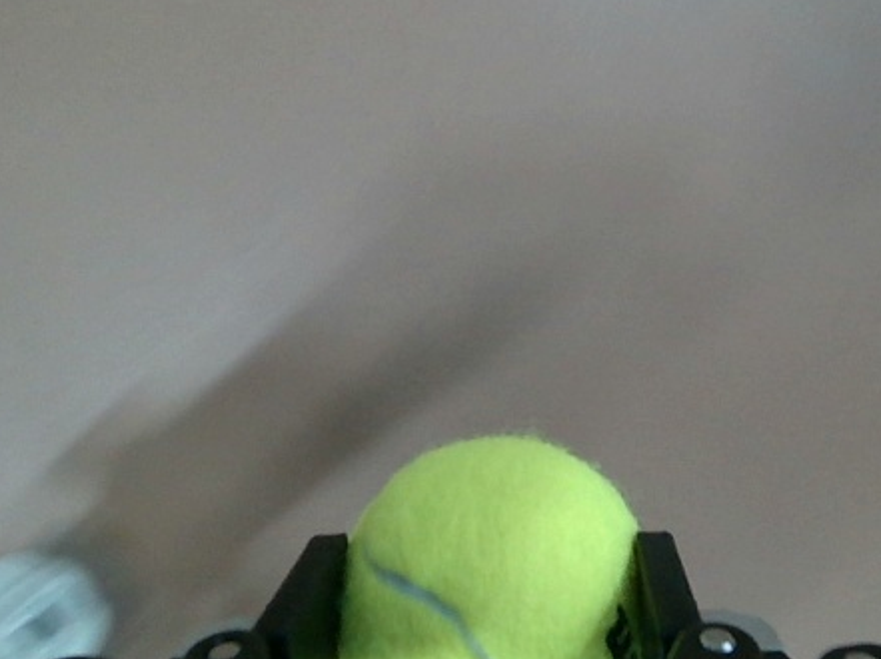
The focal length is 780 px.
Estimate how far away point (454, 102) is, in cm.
35.9
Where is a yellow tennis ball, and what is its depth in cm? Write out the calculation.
Location: (490, 552)
Endpoints: (345, 597), (619, 601)
Apparent size = √((619 − 345)² + (601 − 597)²) = 274 px
Real size ≈ 4.8 cm
Depth = focal length × real size / apparent size = 780 × 4.8 / 274 = 13.7 cm
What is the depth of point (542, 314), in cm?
38.8
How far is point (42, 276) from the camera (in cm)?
39.4
